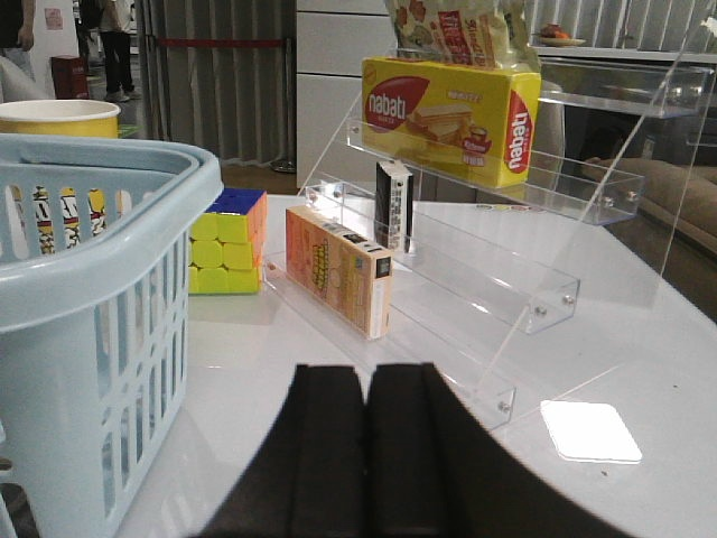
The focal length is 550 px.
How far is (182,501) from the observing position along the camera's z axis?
331 mm

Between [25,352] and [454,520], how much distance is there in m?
0.188

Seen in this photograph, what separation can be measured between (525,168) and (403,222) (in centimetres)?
11.2

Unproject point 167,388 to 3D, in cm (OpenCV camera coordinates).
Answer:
(-11.9, 8.4, 35.3)

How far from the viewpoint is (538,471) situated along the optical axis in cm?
36.6

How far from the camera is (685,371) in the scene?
0.484 metres

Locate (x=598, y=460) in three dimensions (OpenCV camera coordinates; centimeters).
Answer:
(16.6, 13.9, 37.9)

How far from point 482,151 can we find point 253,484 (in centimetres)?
41.9

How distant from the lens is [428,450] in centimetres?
8.8

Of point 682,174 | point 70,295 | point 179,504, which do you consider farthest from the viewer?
point 682,174

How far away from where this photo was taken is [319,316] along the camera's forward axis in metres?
0.537

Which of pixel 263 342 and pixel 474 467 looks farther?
pixel 263 342

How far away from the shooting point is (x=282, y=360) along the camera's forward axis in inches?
18.57

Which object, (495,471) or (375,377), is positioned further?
(375,377)

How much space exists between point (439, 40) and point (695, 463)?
407mm

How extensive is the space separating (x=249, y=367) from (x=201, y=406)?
0.193 feet

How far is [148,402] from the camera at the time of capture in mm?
319

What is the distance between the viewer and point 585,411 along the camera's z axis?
1.397 feet

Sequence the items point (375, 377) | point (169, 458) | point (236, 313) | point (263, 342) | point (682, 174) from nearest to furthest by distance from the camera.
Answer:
point (375, 377) < point (169, 458) < point (682, 174) < point (263, 342) < point (236, 313)

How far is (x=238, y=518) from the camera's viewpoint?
0.231ft

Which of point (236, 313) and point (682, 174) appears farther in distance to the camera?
point (236, 313)

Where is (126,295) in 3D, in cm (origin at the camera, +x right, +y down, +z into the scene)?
(-10.3, 1.8, 25.0)

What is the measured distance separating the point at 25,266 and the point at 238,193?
16.46 inches
